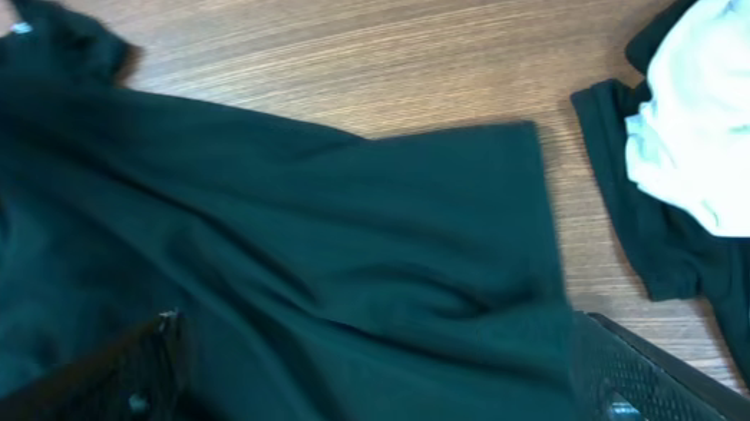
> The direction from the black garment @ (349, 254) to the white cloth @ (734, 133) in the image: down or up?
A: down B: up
B
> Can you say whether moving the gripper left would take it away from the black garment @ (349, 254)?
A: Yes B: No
B
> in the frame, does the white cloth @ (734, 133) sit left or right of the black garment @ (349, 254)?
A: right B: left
A
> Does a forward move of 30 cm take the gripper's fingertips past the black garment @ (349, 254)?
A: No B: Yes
B
